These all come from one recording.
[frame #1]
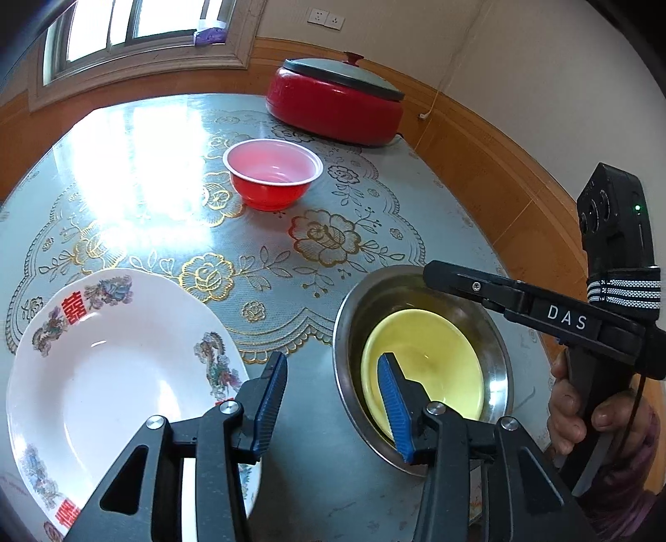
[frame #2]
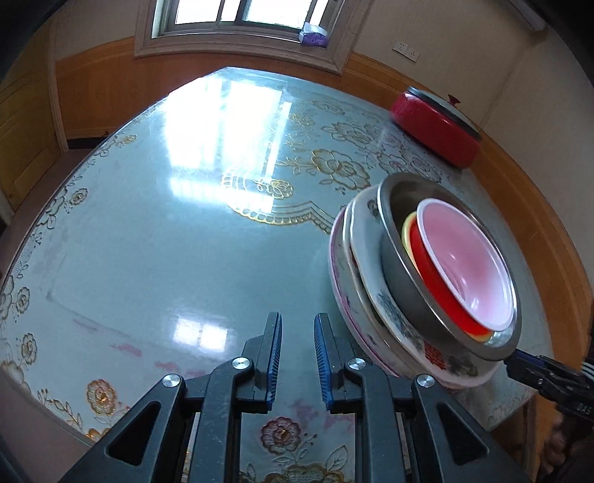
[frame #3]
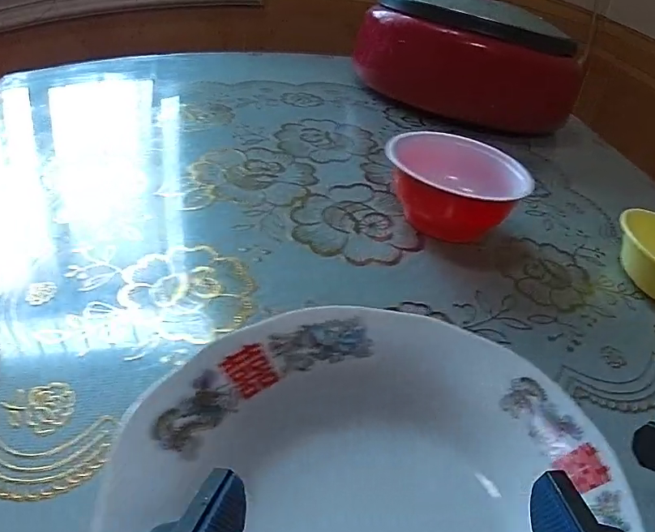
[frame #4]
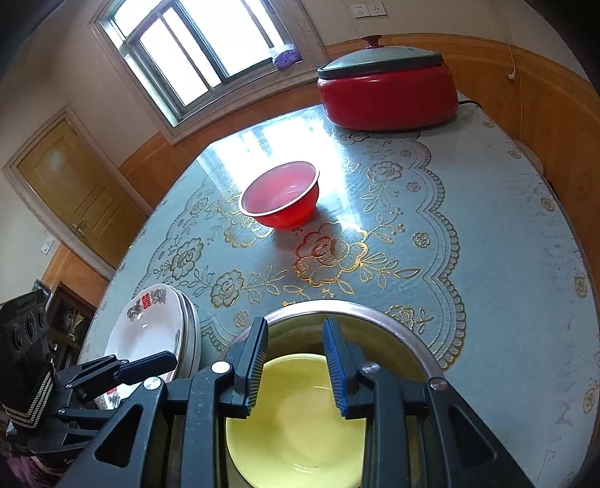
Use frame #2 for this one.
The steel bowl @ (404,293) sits 122 millimeters from the camera.
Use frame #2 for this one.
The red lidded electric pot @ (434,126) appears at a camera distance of 470 millimeters.
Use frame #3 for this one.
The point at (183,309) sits 295 millimeters from the camera.
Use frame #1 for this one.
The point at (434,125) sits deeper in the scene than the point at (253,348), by 1061 millimeters.
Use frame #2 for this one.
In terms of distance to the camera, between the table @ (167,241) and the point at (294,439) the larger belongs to the table @ (167,241).
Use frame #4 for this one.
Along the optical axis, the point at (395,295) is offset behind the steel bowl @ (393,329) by 71 millimeters.
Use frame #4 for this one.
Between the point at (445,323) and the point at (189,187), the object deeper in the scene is the point at (189,187).
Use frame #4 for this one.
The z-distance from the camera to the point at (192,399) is 60 millimeters.
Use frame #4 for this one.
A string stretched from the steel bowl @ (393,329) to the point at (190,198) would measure 587 millimeters.
